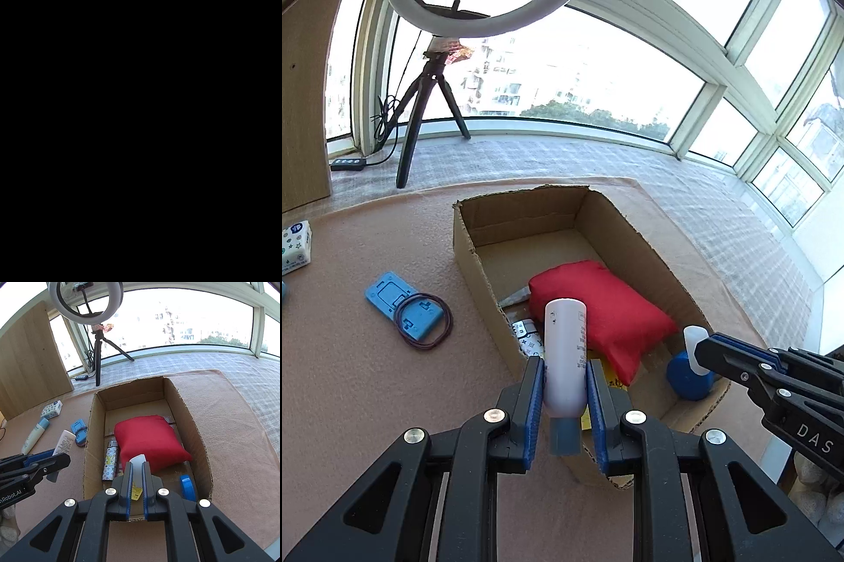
Operator: Which lies at a shorter distance from the camera: the spot at pixel (203,367) or the spot at pixel (157,387)?
Robot: spot at pixel (157,387)
Operator: Which lies at a shorter distance from the camera: the spot at pixel (52,488) or the spot at pixel (190,328)?
Robot: spot at pixel (52,488)
Operator: Which lies at a shorter distance from the camera: the spot at pixel (222,426) or the spot at pixel (150,338)?
Robot: spot at pixel (222,426)
